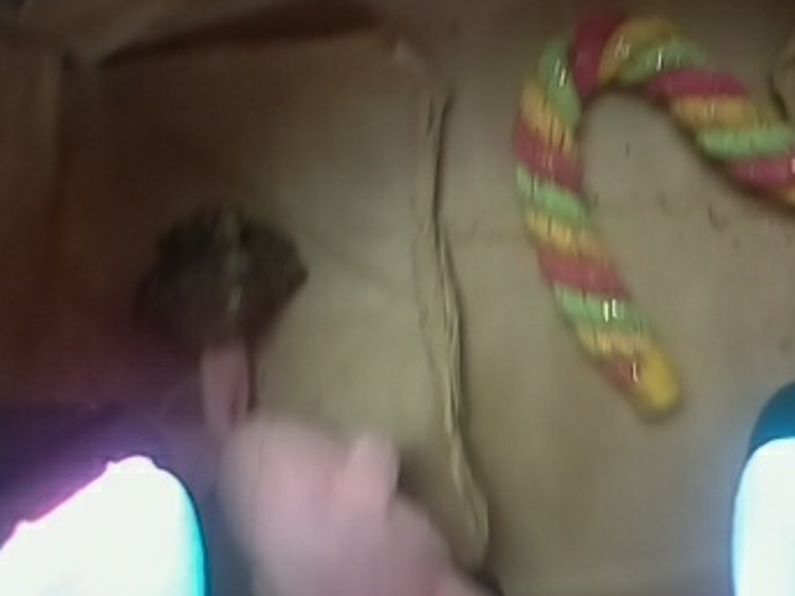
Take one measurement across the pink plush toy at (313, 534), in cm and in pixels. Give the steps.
Actual span: about 3.8 cm
Edge pixels: (251, 577), (398, 477)
Apparent span = sqrt((398 - 251)^2 + (577 - 477)^2) = 178 px
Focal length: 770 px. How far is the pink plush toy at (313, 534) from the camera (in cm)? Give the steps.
Distance = focal length * actual span / apparent span = 770 * 3.8 / 178 = 16.4 cm
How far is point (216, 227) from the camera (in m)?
0.19
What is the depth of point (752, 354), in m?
0.21
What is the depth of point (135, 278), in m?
0.21
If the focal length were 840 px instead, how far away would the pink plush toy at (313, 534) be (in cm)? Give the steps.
Distance = focal length * actual span / apparent span = 840 * 3.8 / 178 = 17.9 cm
